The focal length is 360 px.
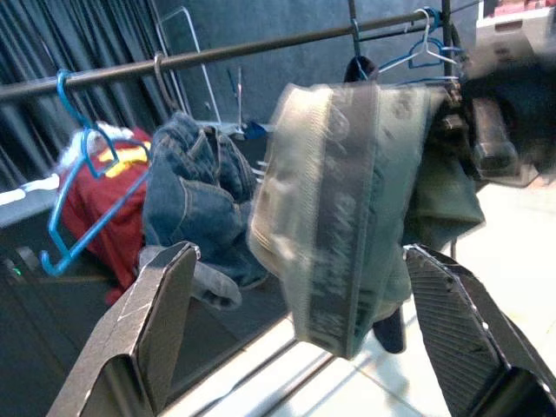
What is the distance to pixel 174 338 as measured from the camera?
0.086m

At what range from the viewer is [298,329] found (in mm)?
205

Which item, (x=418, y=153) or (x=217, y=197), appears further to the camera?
(x=217, y=197)

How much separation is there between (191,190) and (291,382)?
712mm

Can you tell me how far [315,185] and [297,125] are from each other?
3.8 centimetres

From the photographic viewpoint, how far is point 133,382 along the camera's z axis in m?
0.069

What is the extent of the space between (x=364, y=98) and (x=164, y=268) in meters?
0.135

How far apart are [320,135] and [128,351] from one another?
14.2 cm

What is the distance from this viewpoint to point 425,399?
2.791ft

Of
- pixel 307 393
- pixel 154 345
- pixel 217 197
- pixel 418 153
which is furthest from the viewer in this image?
pixel 307 393

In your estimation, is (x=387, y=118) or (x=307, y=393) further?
(x=307, y=393)

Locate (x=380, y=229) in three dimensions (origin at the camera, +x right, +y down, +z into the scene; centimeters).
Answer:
(4.6, 1.2, 15.9)

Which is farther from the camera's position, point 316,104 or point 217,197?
point 217,197

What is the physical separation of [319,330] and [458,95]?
0.144 metres

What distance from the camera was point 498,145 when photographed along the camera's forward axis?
0.506ft

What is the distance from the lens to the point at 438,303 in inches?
3.53

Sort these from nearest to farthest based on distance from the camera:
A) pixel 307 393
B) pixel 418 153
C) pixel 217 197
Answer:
pixel 418 153 < pixel 217 197 < pixel 307 393

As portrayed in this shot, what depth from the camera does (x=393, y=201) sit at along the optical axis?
0.511ft

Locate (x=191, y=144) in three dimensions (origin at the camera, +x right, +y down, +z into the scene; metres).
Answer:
(-0.126, -0.084, 0.496)

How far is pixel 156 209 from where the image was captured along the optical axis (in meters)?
0.414

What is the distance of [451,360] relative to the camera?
0.082 meters

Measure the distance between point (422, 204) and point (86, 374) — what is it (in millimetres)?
164

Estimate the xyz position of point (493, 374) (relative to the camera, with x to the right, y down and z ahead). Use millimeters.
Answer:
(42, 33, 68)
